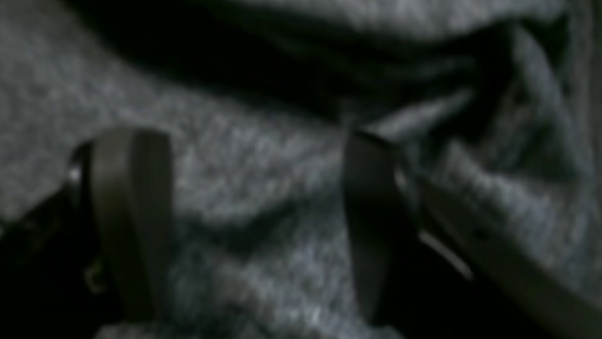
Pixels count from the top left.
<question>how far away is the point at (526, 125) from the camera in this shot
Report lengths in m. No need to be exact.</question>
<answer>Close to 0.14 m.</answer>
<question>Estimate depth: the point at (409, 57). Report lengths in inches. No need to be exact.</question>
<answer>I'd say 5 in.</answer>
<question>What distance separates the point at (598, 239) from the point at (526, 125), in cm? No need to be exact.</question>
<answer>~4 cm</answer>
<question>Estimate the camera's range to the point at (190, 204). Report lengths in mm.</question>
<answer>Depth: 127 mm.</answer>
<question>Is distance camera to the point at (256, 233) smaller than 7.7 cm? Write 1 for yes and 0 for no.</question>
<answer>0</answer>
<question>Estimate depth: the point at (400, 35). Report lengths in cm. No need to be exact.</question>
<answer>Maybe 14 cm.</answer>
